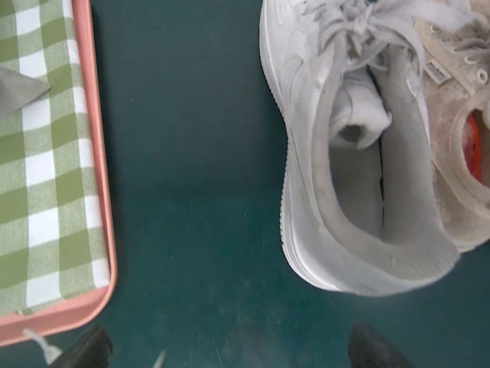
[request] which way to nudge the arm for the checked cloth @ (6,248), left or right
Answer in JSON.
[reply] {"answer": "left"}
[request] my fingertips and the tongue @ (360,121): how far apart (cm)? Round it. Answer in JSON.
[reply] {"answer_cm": 13}
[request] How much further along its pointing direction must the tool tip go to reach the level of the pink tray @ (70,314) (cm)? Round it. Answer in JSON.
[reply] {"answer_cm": 9}
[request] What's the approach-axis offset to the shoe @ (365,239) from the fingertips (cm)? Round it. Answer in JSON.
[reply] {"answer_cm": 4}
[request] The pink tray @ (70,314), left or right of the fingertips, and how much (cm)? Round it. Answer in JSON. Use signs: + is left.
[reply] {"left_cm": 12}
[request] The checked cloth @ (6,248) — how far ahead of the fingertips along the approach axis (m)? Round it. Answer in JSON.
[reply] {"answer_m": 0.11}
